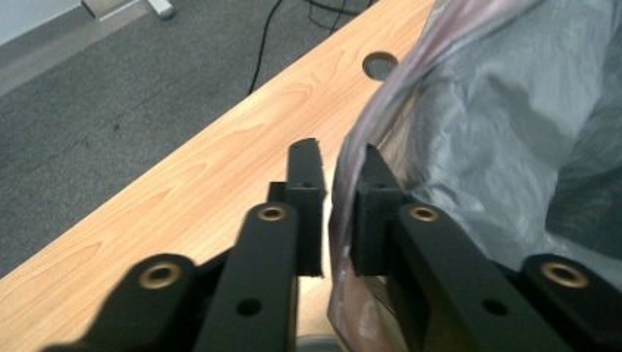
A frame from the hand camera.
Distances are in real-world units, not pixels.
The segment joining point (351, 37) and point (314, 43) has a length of 89 centimeters.
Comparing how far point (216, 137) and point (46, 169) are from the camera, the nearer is point (216, 137).
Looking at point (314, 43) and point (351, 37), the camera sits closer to point (351, 37).
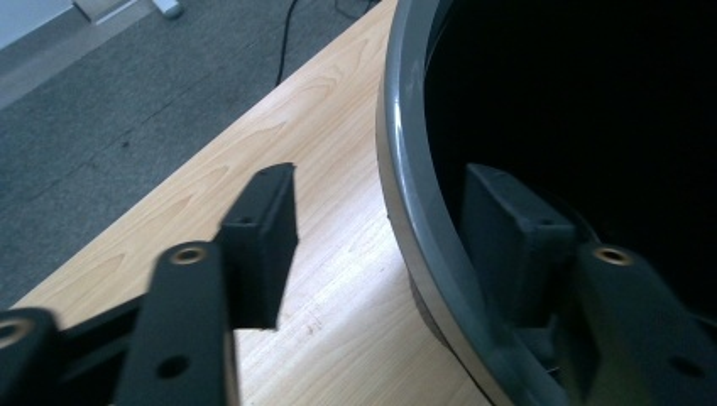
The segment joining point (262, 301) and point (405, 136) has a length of 6 centimeters.
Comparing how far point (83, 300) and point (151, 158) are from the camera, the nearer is point (83, 300).
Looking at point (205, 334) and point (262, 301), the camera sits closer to point (205, 334).
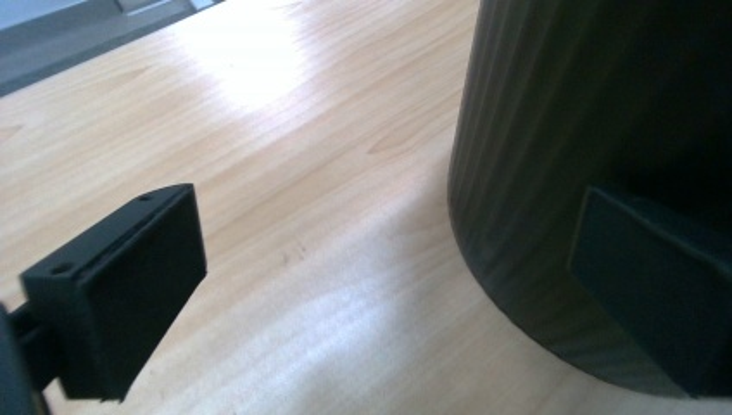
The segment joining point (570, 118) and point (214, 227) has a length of 19 centimeters.
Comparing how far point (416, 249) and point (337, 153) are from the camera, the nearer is point (416, 249).
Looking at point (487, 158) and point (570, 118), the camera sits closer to point (570, 118).
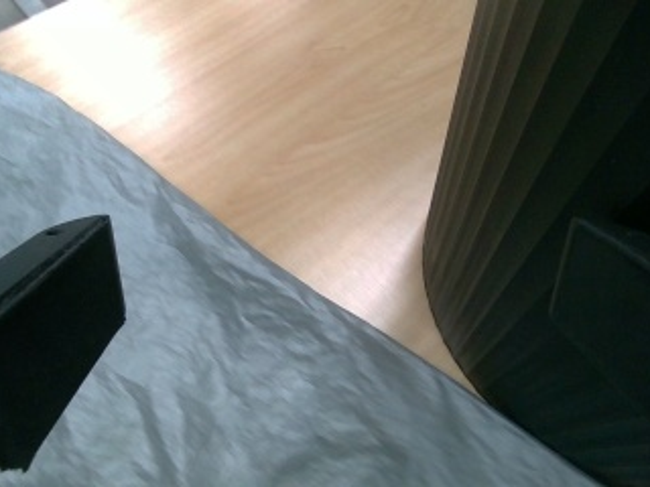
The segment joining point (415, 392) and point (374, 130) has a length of 16 centimeters.
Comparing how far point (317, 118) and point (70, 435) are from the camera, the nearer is point (70, 435).
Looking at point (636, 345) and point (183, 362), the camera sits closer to point (636, 345).
